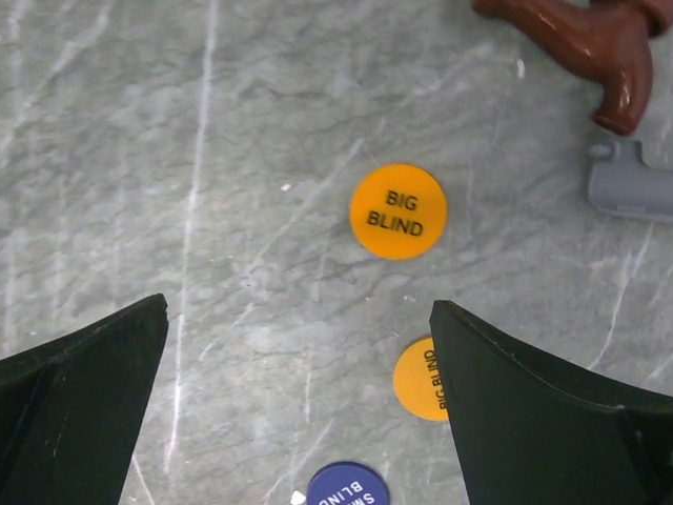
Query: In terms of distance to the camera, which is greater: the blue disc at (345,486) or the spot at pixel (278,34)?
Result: the blue disc at (345,486)
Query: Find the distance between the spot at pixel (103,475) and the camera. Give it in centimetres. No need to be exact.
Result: around 10 centimeters
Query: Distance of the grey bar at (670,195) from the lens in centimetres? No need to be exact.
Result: around 23 centimeters
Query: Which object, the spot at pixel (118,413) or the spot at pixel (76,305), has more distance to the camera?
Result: the spot at pixel (76,305)
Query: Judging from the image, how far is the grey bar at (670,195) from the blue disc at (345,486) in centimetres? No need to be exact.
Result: around 23 centimeters
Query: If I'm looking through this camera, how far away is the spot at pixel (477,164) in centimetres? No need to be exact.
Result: around 23 centimeters
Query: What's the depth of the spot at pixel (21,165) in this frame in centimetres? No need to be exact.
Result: around 24 centimeters
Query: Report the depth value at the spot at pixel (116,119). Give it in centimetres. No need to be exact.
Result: around 24 centimeters
